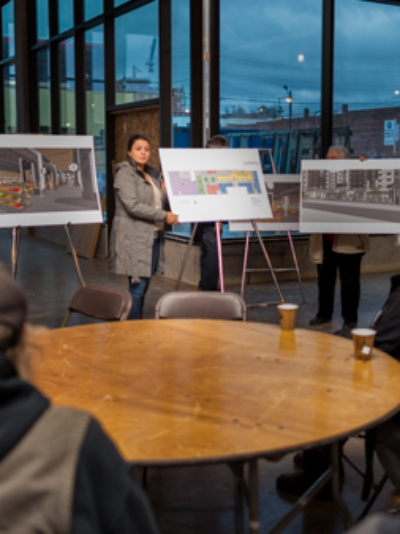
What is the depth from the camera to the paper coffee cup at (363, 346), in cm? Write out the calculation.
Opposite edges: (364, 327), (364, 360)
True span parallel to the image plane ≈ 11.7 cm
Apparent span = 360 - 327 = 33 px
Focal length ≈ 760 px
Distance from the camera = focal length × true span / apparent span = 760 × 11.7 / 33 = 269.5 cm
